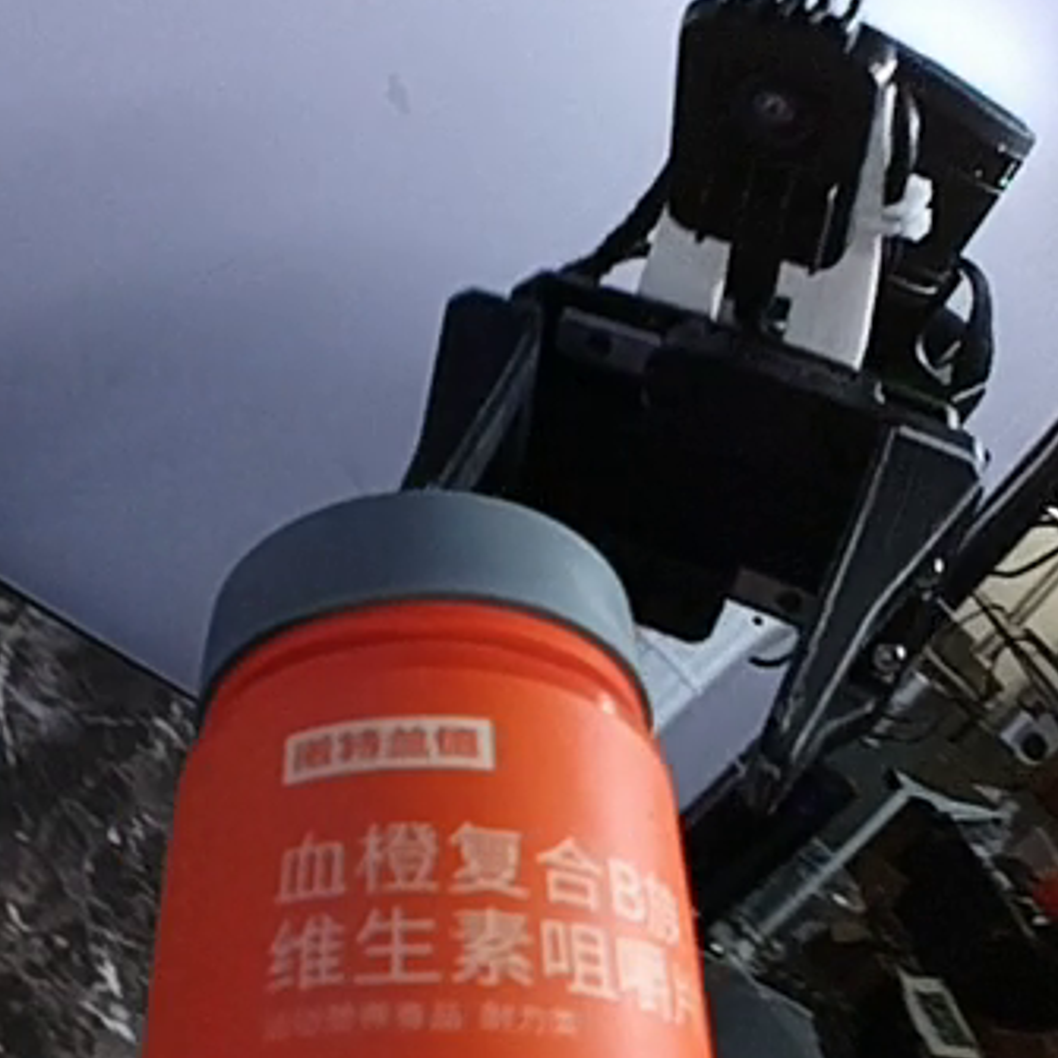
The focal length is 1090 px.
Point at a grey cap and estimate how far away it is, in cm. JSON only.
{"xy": [421, 544], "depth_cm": 10.6}
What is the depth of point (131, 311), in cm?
65.2
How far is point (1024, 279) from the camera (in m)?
0.628
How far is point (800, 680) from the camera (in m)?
0.164
